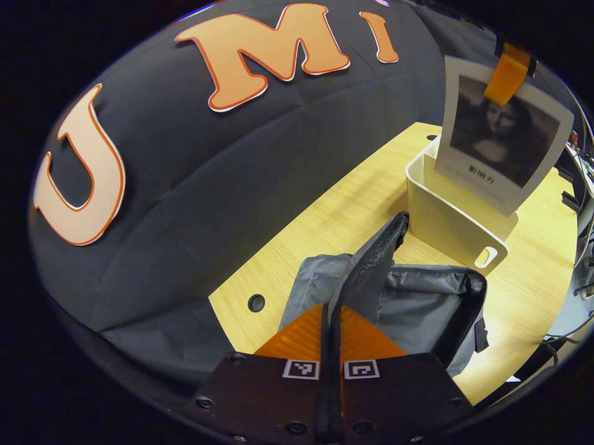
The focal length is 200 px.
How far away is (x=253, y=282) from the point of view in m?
0.517

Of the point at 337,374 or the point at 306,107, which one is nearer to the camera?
the point at 337,374

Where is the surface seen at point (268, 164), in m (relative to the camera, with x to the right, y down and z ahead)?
(-0.066, -0.146, 0.425)

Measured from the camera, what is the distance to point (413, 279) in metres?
0.310

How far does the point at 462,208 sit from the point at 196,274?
2.207 ft

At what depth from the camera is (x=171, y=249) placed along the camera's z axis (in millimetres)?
380

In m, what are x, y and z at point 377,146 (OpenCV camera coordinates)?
(0.288, -0.325, 0.637)

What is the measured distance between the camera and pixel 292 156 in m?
0.450

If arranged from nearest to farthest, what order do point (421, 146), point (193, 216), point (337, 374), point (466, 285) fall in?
1. point (337, 374)
2. point (466, 285)
3. point (193, 216)
4. point (421, 146)

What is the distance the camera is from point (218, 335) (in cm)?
50.7

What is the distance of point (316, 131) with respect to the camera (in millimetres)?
443

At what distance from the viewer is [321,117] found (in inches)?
16.65

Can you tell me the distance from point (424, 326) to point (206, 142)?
55.2 centimetres

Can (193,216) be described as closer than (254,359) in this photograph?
No

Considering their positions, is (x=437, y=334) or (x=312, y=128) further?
(x=312, y=128)

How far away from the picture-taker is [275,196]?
497mm

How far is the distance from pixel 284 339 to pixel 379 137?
741 mm

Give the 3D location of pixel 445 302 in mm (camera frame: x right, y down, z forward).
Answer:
(264, 167, 255)

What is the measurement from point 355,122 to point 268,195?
35.7 cm

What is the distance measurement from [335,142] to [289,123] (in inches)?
6.66

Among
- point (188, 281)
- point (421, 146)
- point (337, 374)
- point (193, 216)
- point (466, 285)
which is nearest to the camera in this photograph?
point (337, 374)

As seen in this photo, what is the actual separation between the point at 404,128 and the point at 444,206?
671 mm

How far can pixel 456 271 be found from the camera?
24.8cm
